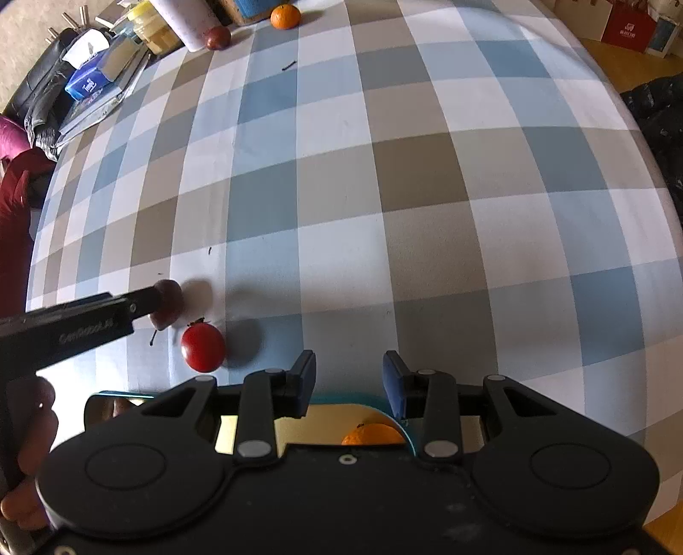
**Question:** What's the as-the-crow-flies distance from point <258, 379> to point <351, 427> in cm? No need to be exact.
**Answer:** around 13 cm

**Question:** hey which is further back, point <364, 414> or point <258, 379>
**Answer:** point <364, 414>

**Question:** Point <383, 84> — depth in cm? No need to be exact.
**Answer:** around 25 cm

